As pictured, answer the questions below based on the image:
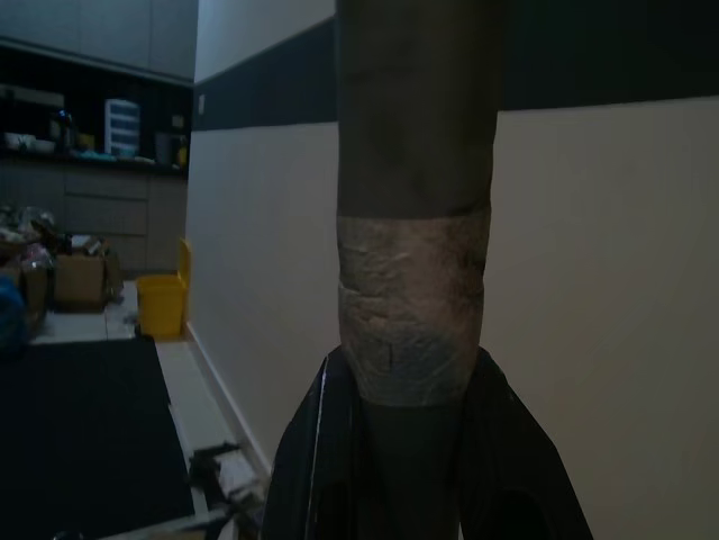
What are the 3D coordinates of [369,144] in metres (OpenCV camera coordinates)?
(0.002, -0.017, 0.065)

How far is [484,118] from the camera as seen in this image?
0.215 ft

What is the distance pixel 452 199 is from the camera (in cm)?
6.4

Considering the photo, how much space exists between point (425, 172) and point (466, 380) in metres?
0.034

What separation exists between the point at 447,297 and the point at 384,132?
0.026m

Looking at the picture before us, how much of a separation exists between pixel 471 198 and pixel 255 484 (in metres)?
1.335

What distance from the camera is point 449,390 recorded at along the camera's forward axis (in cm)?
7.2

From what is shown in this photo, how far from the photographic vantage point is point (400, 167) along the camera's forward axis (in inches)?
2.49

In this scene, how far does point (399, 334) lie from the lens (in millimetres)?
69

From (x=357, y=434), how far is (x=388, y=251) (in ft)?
0.100

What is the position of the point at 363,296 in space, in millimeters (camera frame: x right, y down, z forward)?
(1, 5, 70)

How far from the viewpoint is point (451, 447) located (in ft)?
0.251

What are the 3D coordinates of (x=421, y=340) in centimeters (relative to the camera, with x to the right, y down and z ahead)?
(1.0, 1.1, 6.9)

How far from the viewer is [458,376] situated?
0.236 ft

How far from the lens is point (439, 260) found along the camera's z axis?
6.6cm

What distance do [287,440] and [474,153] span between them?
5.2 centimetres

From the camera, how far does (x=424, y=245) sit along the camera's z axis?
6.5 centimetres
